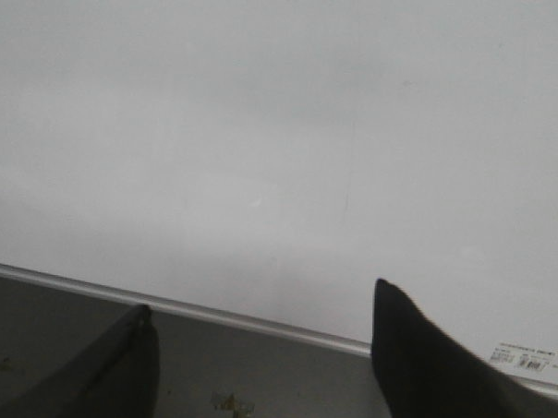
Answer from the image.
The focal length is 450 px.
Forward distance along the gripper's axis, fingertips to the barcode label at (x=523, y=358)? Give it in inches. 9
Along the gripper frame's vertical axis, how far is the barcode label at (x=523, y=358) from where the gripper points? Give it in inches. down: 8
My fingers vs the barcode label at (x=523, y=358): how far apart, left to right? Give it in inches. right: 9
